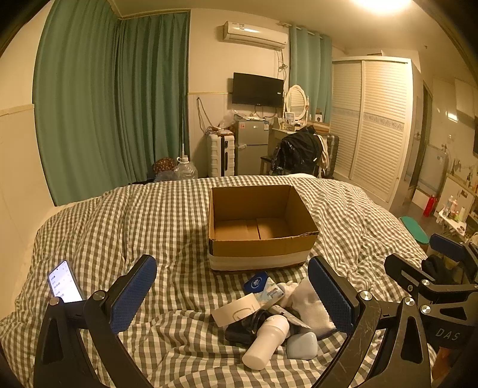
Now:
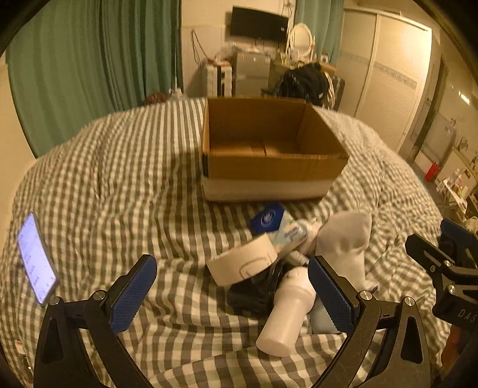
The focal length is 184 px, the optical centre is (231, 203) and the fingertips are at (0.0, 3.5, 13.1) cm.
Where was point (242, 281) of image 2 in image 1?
[234, 323]
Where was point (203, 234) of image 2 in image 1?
[209, 294]
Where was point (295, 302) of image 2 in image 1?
[271, 335]
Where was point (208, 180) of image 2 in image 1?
[212, 256]
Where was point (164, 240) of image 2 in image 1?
[180, 297]
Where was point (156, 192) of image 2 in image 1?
[172, 261]
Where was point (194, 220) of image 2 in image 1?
[202, 284]
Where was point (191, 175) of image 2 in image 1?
[200, 249]
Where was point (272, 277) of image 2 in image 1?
[254, 319]
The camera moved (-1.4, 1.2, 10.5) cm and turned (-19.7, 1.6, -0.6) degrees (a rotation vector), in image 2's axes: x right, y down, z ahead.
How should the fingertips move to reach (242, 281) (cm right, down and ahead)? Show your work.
Same point in image 1: (234, 323)
Lens distortion: too large to triangulate
Estimated depth ≈ 17.4 cm
Right of the camera ≈ 1.1 cm
Down from the camera ≈ 7.8 cm
From the fingertips = (right, down, depth) - fingertips = (1.1, 7.8, 17.4) - (0.0, 3.5, 13.1) = (1.1, 4.3, 4.3) cm
Would closing now pinch that exact spot? no
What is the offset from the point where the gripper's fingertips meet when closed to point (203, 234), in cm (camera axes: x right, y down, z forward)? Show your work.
Same point in image 1: (209, 294)
Lens distortion: too large to triangulate
Estimated depth ≈ 25.1 cm
Right of the camera = (x - centre x) * depth / focal length = (203 - 231) * 25.1 / 184 = -3.8 cm
Down from the camera = (y - centre y) * depth / focal length = (234 - 203) * 25.1 / 184 = 4.2 cm
From the fingertips = (right, down, depth) - fingertips = (-3.8, 4.2, 25.1) - (0.0, 3.5, 13.1) = (-3.8, 0.7, 12.0) cm
Would closing now pinch that exact spot? no
